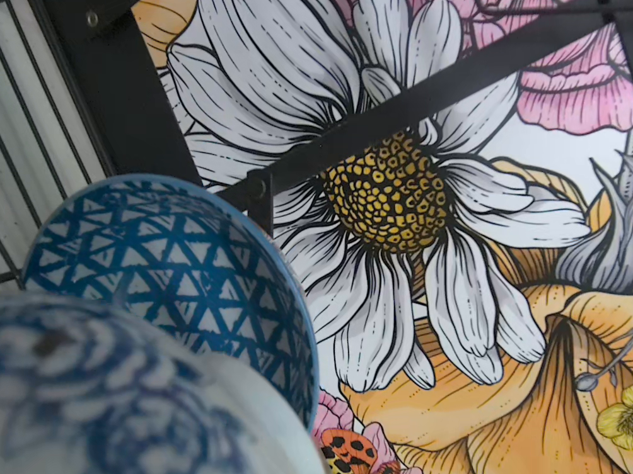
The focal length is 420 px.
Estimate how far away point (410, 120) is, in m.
0.157
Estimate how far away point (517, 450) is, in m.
0.351
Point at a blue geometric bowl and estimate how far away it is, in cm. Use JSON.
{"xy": [141, 243], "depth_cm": 17.6}
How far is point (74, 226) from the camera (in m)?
0.151
